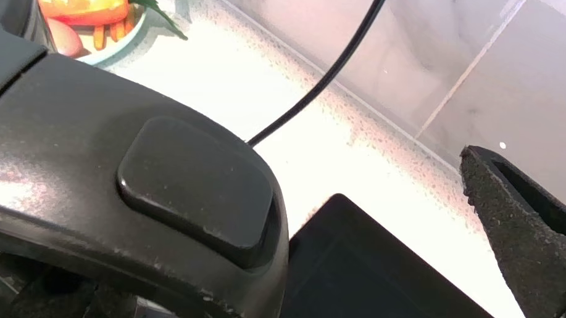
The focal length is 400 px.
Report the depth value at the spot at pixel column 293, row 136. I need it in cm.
36.1 cm
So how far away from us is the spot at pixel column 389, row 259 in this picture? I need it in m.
0.305 m
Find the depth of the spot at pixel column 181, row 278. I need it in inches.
2.6 in
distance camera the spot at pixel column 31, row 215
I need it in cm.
6.0 cm
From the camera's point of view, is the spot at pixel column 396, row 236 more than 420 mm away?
No
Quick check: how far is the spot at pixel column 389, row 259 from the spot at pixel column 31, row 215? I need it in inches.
11.1 in
